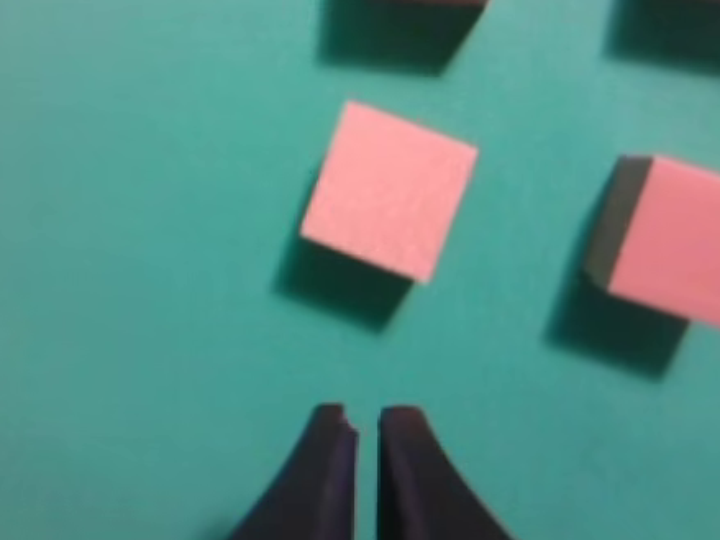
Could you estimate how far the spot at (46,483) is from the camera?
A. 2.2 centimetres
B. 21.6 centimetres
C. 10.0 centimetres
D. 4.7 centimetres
B.
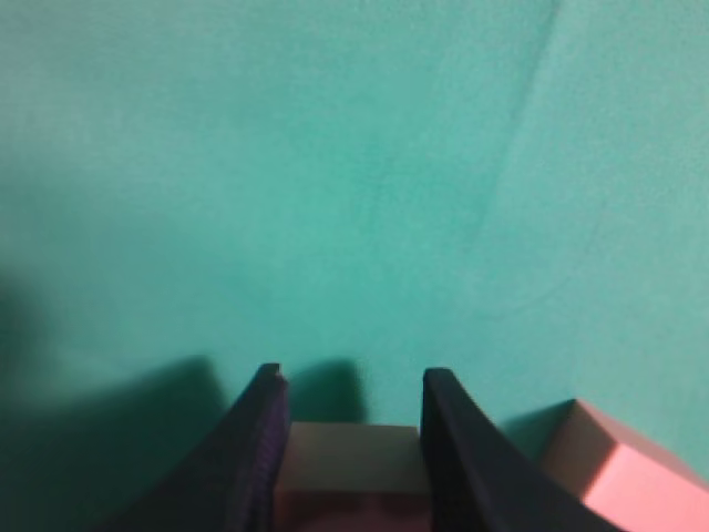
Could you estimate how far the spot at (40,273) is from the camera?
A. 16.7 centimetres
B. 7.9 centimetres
A.
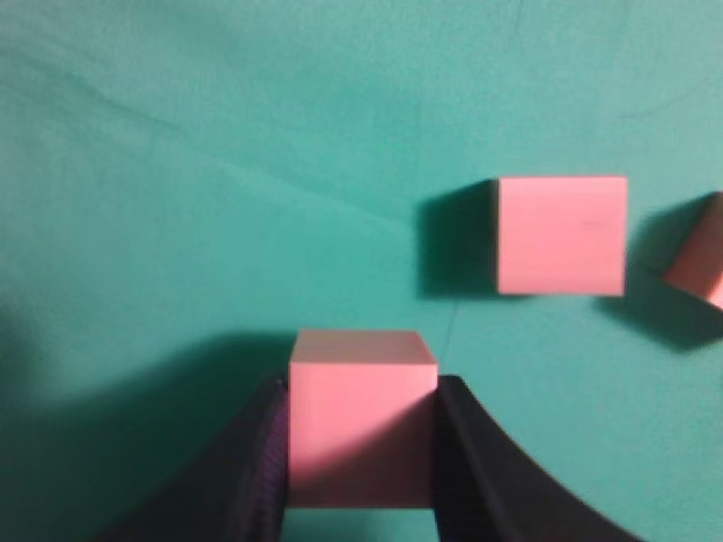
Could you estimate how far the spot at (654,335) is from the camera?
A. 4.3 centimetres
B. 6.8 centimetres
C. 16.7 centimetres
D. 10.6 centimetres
C.
